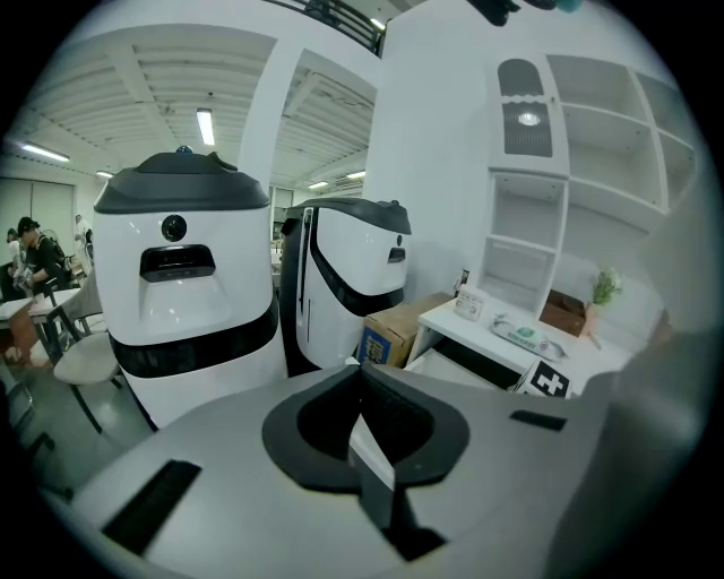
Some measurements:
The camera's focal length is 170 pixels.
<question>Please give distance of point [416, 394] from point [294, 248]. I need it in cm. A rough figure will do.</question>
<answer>86</answer>
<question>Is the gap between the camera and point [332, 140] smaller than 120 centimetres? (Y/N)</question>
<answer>N.</answer>
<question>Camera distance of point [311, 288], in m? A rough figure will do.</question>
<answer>0.75</answer>
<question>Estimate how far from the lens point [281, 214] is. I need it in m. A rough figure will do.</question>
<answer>4.45</answer>
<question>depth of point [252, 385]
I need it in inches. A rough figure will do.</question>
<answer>17</answer>
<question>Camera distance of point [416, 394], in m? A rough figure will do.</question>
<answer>0.07</answer>
